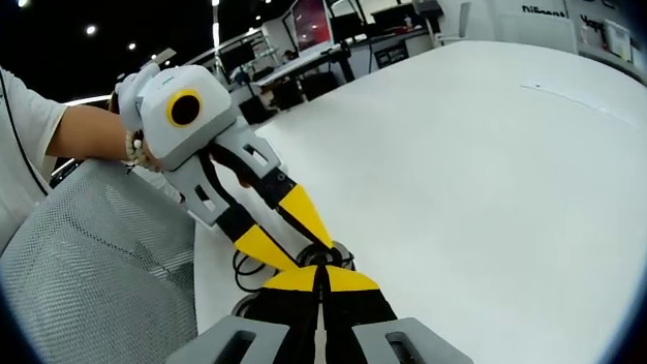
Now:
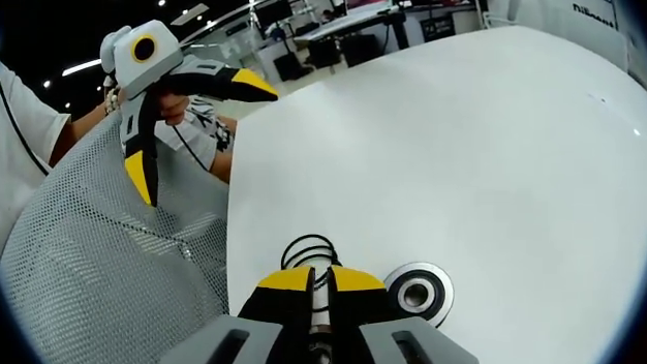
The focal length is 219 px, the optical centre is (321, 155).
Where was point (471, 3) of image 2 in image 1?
[423, 27]
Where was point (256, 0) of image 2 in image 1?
[221, 44]
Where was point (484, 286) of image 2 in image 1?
[393, 258]
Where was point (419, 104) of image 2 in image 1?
[349, 129]
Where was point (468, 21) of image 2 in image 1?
[421, 45]
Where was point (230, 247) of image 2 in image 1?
[198, 255]
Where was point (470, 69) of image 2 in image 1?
[401, 91]
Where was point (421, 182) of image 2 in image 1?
[341, 187]
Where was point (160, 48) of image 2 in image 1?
moved
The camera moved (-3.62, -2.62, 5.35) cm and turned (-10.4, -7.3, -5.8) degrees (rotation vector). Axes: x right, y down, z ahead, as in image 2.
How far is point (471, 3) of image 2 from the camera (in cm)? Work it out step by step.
Same point in image 1: (423, 27)
Lens distortion: too large to triangulate
Depth ≈ 121.1 cm
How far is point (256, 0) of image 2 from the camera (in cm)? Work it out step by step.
Same point in image 1: (221, 44)
Lens distortion: too large to triangulate
Depth ≈ 349.5 cm
